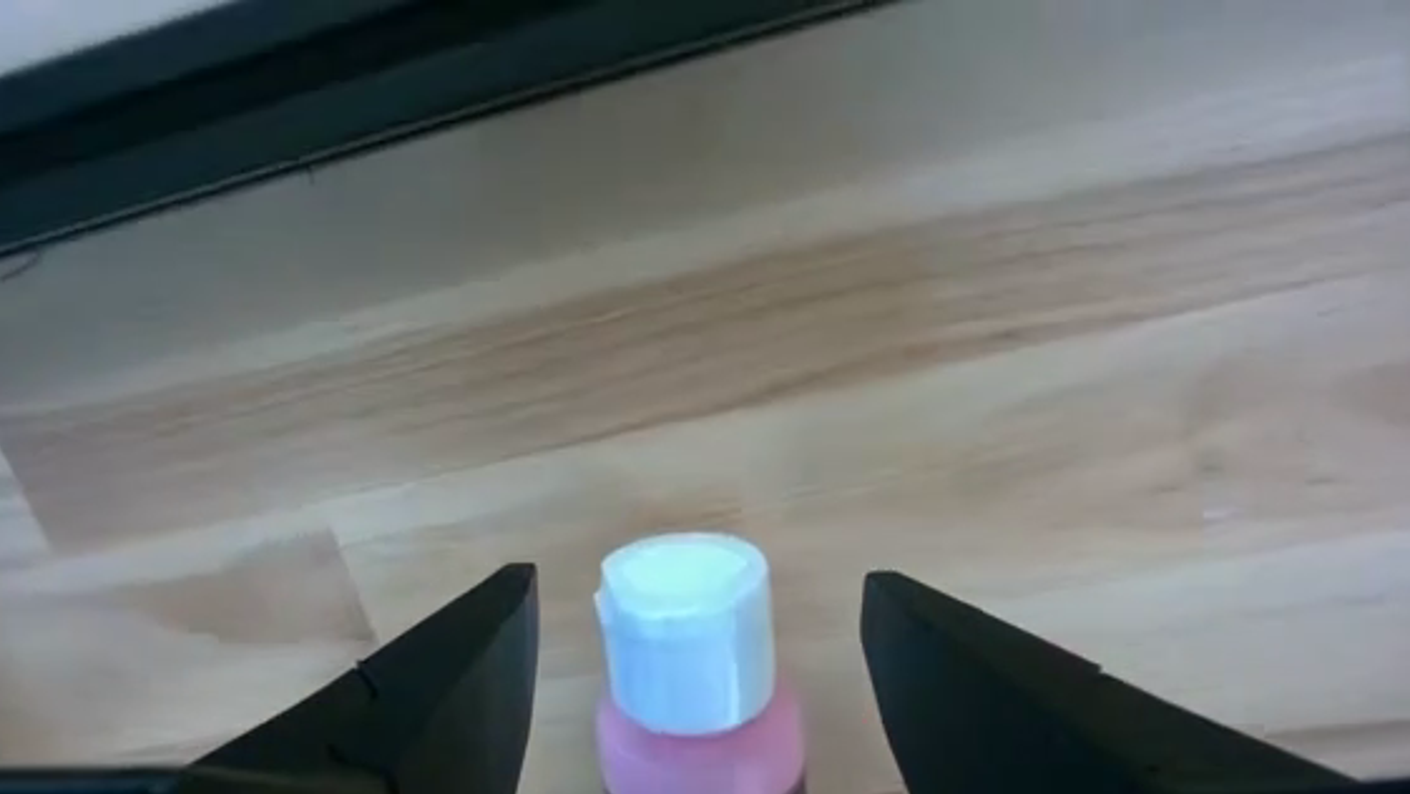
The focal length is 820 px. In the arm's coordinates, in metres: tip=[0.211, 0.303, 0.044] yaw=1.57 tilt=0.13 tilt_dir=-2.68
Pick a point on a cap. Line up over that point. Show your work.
Cap: pixel (687, 626)
Spot straight below the gripper: (701, 574)
Error right in the image ~ -0.002 m
Error up in the image ~ -0.006 m
Image right, in the arm's axes = (cos(yaw), sin(yaw)) = (cos(1.57), sin(1.57)) = (0.001, 1.000)
Image up, in the arm's axes = (-sin(yaw), cos(yaw)) = (-1.000, 0.001)
Move = error right * image right + error up * image up = -0.002 * (0.001, 1.000) + (-0.006) * (-1.000, 0.001) = (0.006, -0.002) m
Goal = tip + move = (0.211, 0.303) + (0.006, -0.002) = (0.217, 0.301) m
Length of the move = sqrt(0.006**2 + (-0.002)**2) = 0.006 m
Already lined up (within 0.02 m)? 0.006 < 0.02, so yes
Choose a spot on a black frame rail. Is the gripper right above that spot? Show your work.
Black frame rail: pixel (320, 101)
Spot straight below the gripper: (701, 574)
Error right in the image ~ -0.050 m
Error up in the image ~ 0.065 m
Image right, in the arm's axes = (cos(yaw), sin(yaw)) = (cos(1.57), sin(1.57)) = (0.001, 1.000)
Image up, in the arm's axes = (-sin(yaw), cos(yaw)) = (-1.000, 0.001)
Move = error right * image right + error up * image up = -0.050 * (0.001, 1.000) + 0.065 * (-1.000, 0.001) = (-0.065, -0.050) m
Goal = tip + move = (0.211, 0.303) + (-0.065, -0.050) = (0.146, 0.253) m
Length of the move = sqrt((-0.065)**2 + (-0.050)**2) = 0.082 m
Lined up (within 0.02 m)? 0.082 >= 0.02, so no
